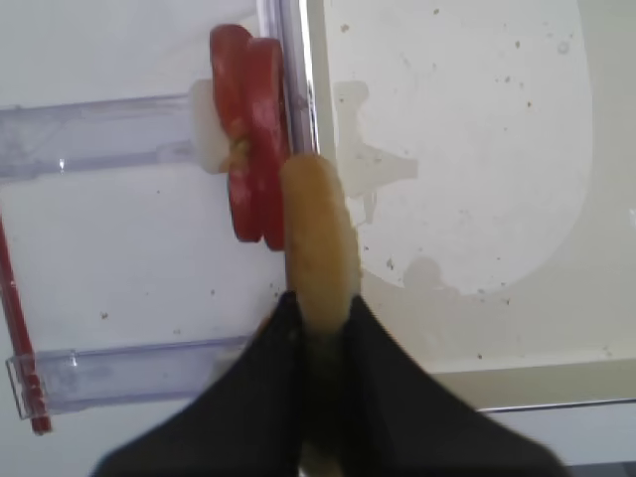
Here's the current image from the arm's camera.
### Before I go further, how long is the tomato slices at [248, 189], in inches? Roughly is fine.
3

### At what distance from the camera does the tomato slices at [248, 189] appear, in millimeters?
202

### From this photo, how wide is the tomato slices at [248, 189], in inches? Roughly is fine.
1

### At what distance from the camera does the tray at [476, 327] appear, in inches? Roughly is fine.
11

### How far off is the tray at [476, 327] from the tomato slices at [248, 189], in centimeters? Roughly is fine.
16

